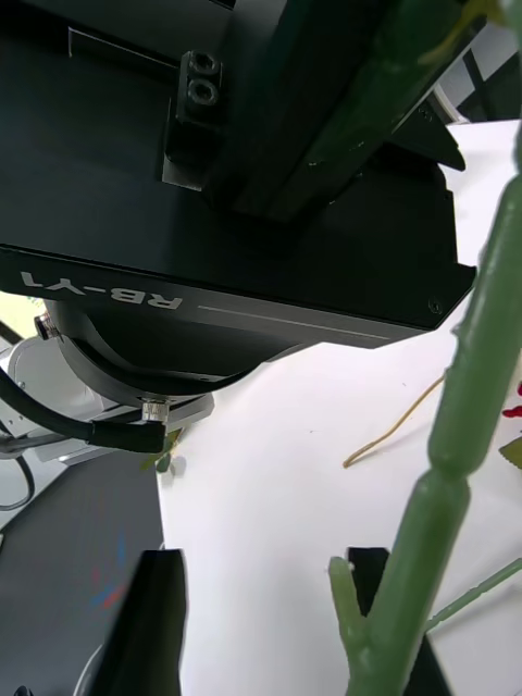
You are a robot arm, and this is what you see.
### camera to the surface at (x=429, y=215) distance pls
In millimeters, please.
108 mm

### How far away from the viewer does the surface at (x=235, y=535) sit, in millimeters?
443 mm

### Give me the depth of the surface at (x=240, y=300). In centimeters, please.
8.7 cm

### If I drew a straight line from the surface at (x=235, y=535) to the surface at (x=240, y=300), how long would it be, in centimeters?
41.0 cm

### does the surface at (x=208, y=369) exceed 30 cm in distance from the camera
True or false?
false

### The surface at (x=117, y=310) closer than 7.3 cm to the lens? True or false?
false

